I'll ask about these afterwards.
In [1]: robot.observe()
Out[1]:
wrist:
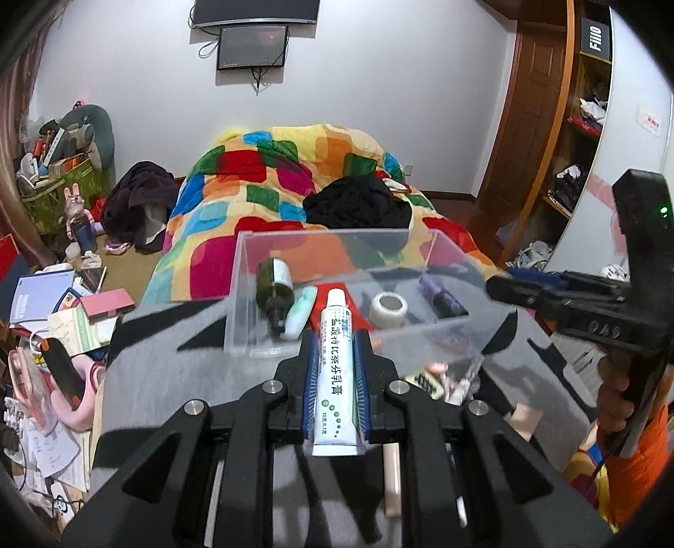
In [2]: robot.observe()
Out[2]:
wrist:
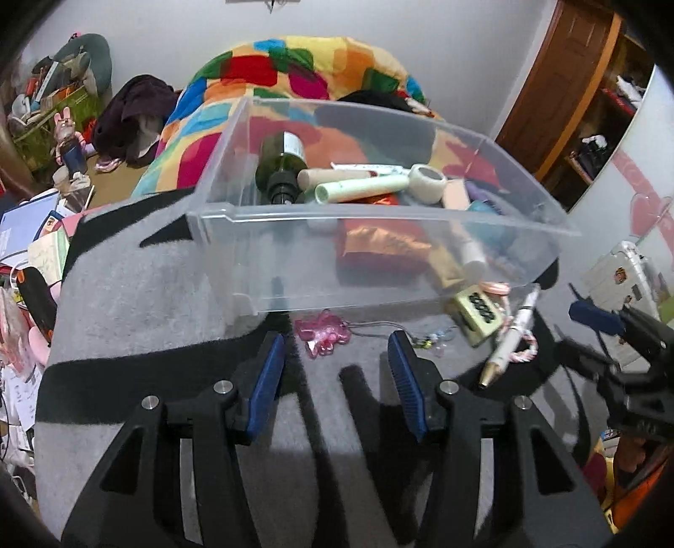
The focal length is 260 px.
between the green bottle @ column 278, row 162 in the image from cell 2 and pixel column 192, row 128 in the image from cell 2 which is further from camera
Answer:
Pixel column 192, row 128 in the image from cell 2.
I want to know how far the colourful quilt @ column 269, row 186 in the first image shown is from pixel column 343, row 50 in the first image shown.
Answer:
126.0 cm.
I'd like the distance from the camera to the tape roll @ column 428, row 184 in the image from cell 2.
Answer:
21.8 cm.
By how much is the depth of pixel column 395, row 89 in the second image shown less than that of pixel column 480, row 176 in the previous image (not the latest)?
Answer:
143.4 cm.
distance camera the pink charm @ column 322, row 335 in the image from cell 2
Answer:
13.3 cm.
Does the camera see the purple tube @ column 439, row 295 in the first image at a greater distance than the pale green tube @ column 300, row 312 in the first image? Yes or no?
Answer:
Yes.
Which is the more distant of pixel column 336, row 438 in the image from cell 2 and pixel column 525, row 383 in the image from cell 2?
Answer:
Pixel column 525, row 383 in the image from cell 2.
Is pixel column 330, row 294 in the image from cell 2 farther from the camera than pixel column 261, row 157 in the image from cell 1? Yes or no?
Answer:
No.
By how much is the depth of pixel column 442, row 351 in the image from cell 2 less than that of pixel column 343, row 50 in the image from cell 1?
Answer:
105.2 cm.
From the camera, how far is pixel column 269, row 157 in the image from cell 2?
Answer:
16.9 cm.
